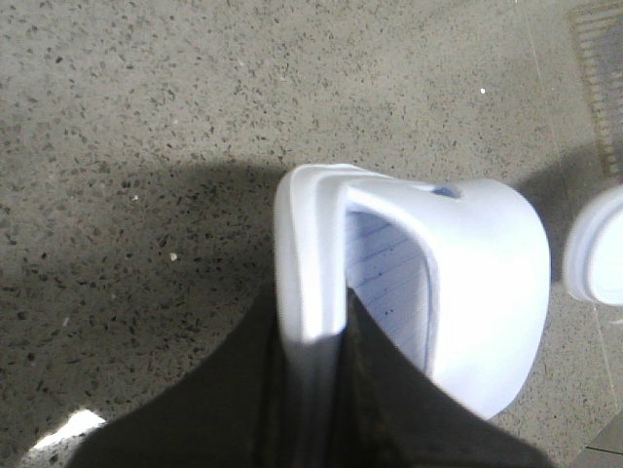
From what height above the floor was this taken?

18.4 centimeters

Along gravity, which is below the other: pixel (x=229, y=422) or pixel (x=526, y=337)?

Pixel (x=526, y=337)

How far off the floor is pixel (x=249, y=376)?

11.5 centimeters

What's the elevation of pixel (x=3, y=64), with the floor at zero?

0.0 centimeters

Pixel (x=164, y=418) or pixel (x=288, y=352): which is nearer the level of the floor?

Pixel (x=288, y=352)

